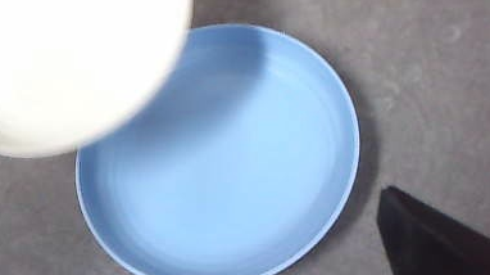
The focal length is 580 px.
TCP to the white plate at pixel 55,25 along tool axis:
11.5 in.
lateral move to align with the white plate at pixel 55,25:
Left 3.1 in.
